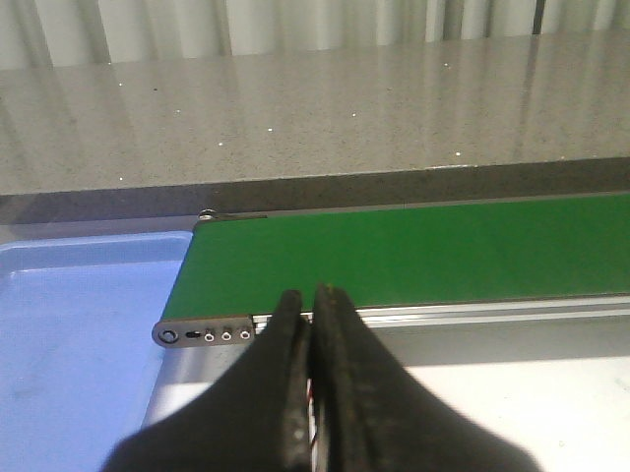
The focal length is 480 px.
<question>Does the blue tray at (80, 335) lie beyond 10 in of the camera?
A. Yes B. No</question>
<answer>A</answer>
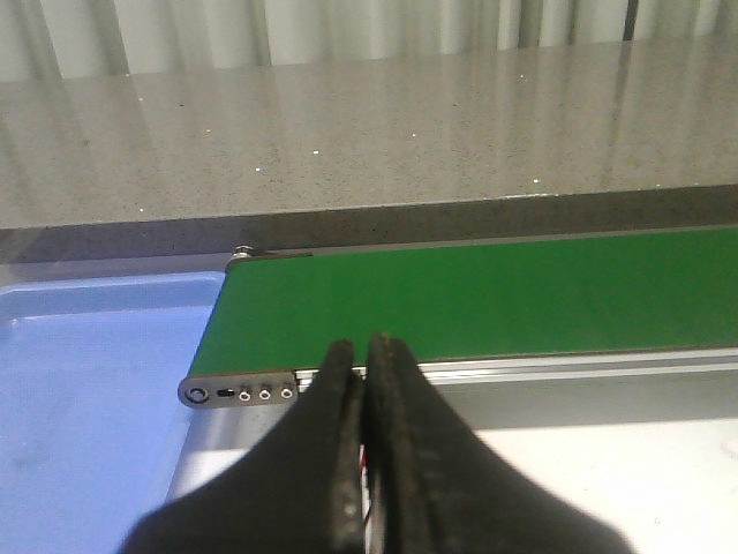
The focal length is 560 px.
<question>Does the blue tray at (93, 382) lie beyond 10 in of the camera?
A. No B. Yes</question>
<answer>B</answer>
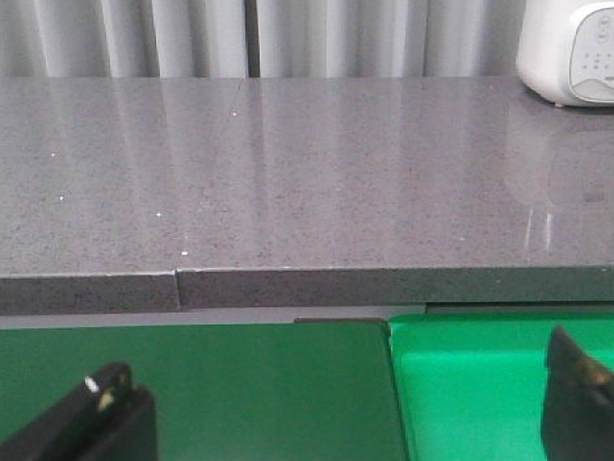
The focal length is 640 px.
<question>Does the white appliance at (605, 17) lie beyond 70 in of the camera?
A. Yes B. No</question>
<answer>B</answer>
